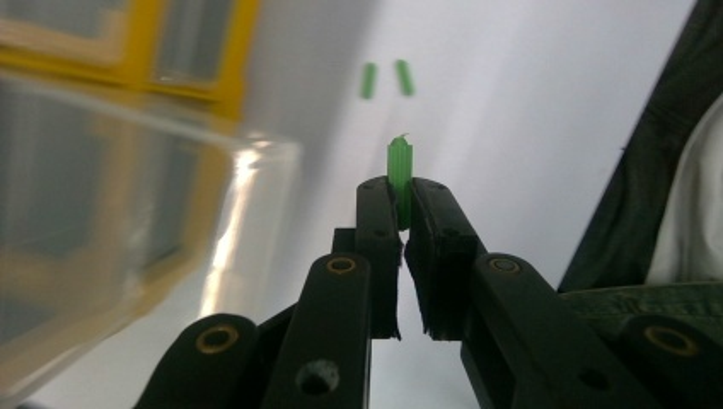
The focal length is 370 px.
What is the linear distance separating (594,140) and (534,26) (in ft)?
0.309

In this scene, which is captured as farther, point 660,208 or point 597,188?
point 660,208

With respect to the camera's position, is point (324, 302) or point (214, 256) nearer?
point (324, 302)

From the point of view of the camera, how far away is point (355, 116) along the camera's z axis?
11.24 inches

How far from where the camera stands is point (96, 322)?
0.650 ft

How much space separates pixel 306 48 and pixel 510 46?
0.492 feet

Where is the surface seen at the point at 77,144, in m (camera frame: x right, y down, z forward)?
(-0.144, -0.031, 0.186)

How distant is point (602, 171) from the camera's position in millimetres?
276

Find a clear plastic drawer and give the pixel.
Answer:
(128,222)

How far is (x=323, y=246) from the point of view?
1.012ft

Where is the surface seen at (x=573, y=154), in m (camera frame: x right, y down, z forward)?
(0.159, -0.038, 0.276)

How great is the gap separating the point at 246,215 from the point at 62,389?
0.267m

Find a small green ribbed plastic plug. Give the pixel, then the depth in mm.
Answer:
(401, 174), 103 mm

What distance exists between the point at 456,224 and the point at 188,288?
0.308m

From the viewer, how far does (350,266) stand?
72 mm

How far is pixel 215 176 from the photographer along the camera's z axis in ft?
0.956

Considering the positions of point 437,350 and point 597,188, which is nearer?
point 597,188

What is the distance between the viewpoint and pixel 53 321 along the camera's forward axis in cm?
19.3

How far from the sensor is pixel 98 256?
20.2 cm
